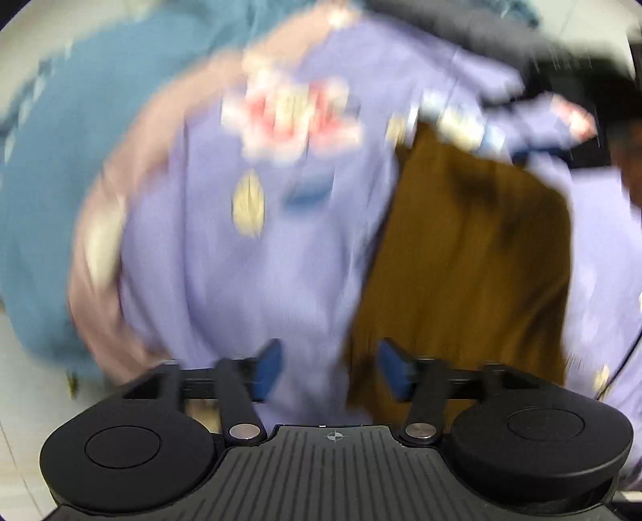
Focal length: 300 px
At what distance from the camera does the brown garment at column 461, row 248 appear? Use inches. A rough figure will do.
10
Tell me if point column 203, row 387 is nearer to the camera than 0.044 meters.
Nope
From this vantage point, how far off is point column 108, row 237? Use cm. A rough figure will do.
20
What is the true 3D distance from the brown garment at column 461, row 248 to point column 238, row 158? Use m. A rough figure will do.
0.22
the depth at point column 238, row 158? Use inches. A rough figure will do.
10
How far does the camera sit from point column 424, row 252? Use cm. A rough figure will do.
25
